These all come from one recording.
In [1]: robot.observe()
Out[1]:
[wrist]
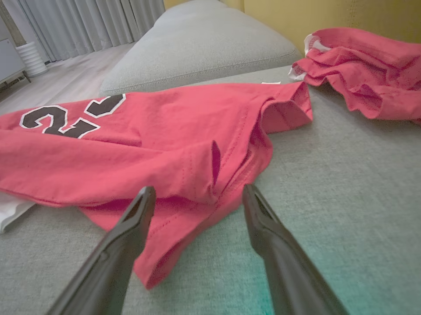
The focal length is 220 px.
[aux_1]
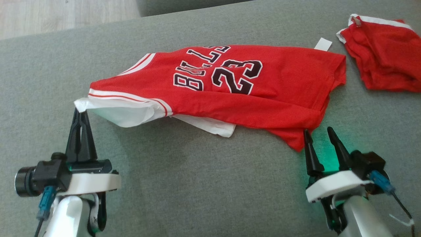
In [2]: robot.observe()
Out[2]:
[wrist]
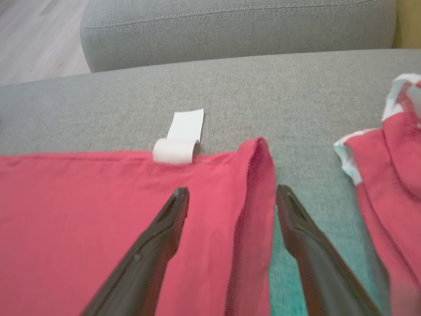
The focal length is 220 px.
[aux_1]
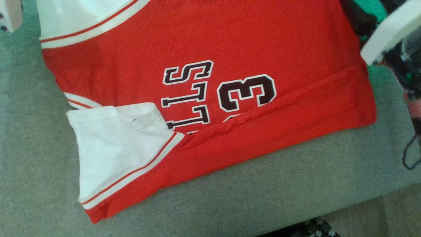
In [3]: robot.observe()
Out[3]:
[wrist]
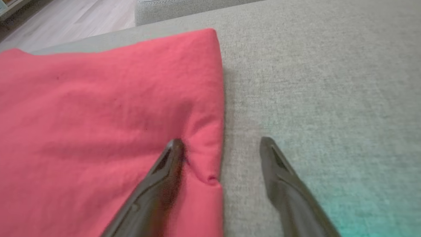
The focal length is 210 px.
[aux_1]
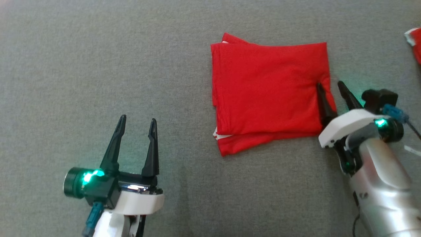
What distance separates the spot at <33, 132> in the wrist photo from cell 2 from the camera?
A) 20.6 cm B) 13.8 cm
A
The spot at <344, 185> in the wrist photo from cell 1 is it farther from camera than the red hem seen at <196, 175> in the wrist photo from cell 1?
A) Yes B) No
A
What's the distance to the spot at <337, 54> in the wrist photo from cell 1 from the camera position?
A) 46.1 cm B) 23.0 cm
B
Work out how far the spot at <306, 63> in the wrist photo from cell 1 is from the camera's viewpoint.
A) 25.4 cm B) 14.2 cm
A
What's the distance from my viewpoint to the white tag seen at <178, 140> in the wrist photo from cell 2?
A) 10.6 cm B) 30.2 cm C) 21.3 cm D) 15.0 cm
D
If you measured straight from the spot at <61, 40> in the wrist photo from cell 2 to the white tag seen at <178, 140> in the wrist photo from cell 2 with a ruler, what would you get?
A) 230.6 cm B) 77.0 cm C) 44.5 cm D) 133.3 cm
D
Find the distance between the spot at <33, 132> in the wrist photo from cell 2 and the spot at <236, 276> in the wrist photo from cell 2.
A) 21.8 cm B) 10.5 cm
A
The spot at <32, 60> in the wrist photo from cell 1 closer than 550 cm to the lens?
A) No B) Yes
B
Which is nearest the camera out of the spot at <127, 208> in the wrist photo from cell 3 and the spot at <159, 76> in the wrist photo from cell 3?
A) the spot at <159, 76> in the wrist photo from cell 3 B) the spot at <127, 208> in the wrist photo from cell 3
B
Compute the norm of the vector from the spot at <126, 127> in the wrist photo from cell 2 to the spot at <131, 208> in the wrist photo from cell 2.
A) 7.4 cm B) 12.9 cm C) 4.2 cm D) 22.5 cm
A
